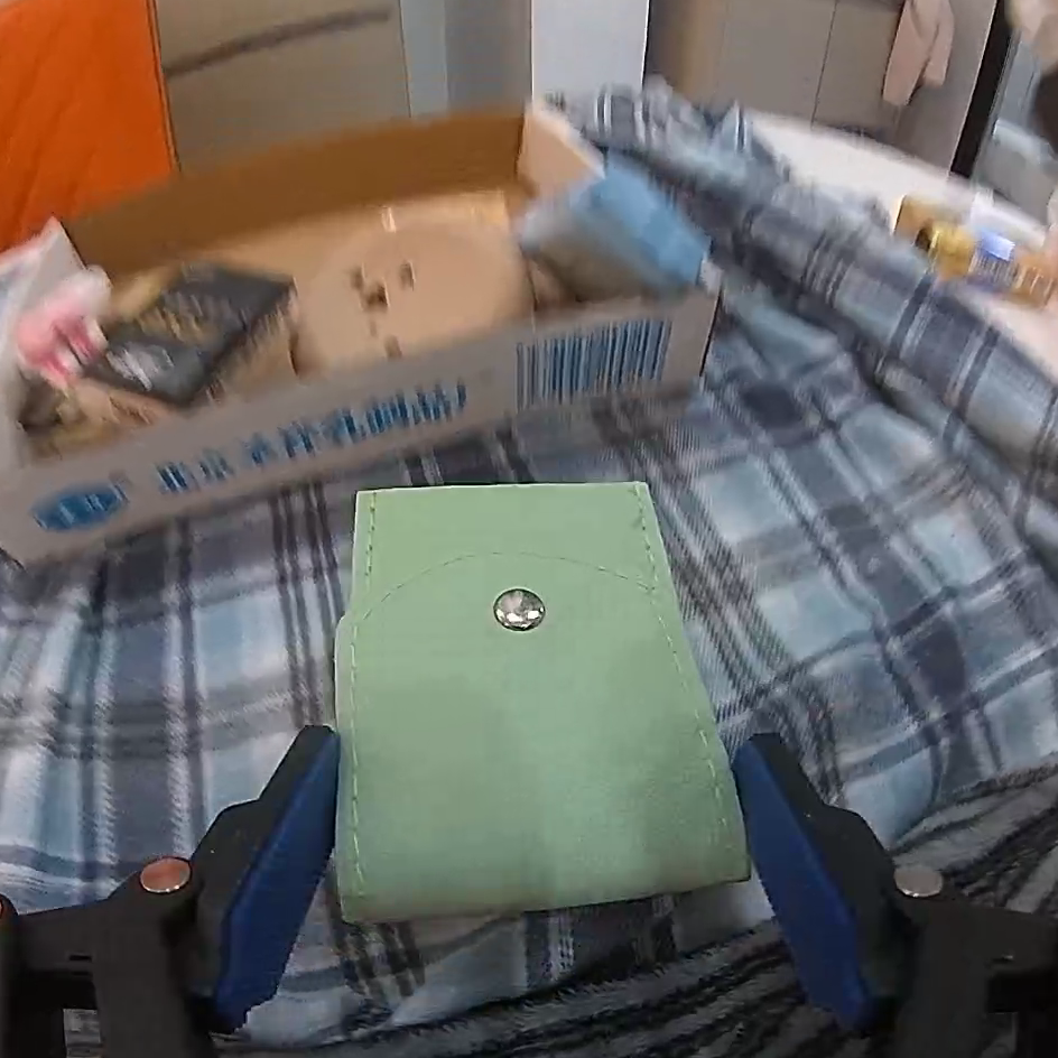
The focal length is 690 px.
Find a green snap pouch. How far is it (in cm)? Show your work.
Position in the image: (528, 741)
Edges: (338, 708), (703, 686)
Apparent size = √((703 - 338)² + (708 - 686)²) = 366 px
Actual size ≈ 6.9 cm
Distance = focal length · actual size / apparent size = 690 · 6.9 / 366 = 13.0 cm
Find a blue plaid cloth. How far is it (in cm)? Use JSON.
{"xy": [927, 574], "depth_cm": 17.7}
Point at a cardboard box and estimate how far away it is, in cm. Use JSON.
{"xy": [267, 210], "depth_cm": 28.3}
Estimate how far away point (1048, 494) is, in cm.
18.4
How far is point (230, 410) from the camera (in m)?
0.165
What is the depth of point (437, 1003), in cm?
10.8
